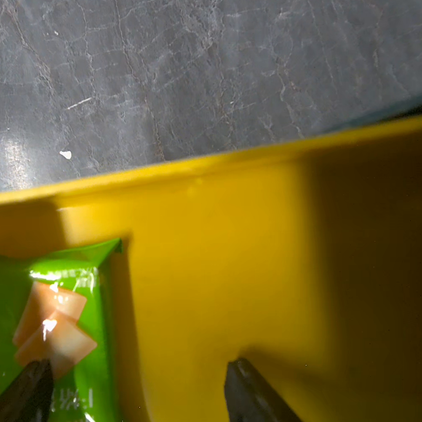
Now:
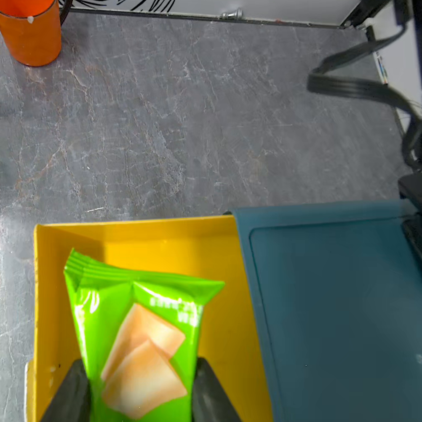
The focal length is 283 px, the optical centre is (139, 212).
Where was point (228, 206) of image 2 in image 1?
[300, 55]
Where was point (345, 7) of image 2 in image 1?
out of view
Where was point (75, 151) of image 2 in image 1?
[29, 6]
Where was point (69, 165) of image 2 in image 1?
[26, 35]
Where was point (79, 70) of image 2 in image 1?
out of view
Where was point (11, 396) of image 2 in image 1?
hidden
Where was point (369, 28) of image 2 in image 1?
out of view
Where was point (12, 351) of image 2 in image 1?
hidden
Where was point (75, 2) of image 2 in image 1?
out of view
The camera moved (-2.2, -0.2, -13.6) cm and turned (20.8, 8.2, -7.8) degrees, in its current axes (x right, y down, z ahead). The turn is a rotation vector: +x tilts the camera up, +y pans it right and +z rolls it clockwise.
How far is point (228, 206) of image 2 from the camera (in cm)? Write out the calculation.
Match in image 1: (300, 55)
Lens distortion: small, but non-square pixels can throw off triangulation
Estimated depth: about 42.2 cm
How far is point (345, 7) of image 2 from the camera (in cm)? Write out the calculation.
Match in image 1: out of view, so can't triangulate
Estimated depth: about 58.6 cm
